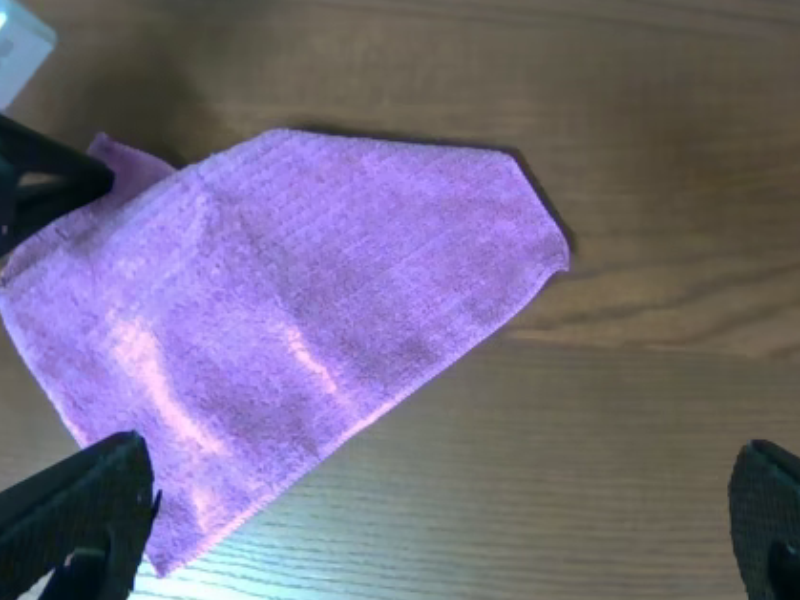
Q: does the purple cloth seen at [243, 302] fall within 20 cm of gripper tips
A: No
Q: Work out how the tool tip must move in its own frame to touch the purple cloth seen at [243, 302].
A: Left: 10.2 cm, down: 8.4 cm and forward: 21.5 cm
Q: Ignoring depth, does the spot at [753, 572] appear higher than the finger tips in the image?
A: No
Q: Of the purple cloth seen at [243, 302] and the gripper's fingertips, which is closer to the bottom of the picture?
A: The gripper's fingertips
